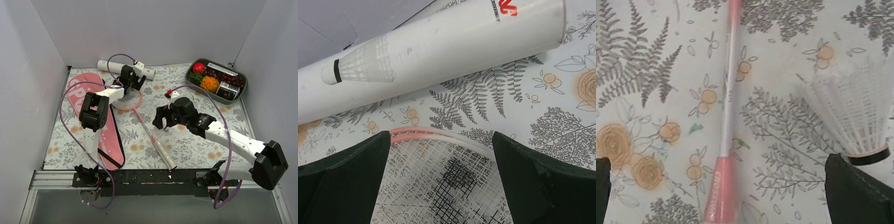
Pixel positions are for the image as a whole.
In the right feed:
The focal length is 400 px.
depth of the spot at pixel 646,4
33.4cm
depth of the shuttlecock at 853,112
27.5cm
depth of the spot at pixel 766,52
29.9cm
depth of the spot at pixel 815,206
28.1cm
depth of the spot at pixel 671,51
32.4cm
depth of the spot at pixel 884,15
27.5cm
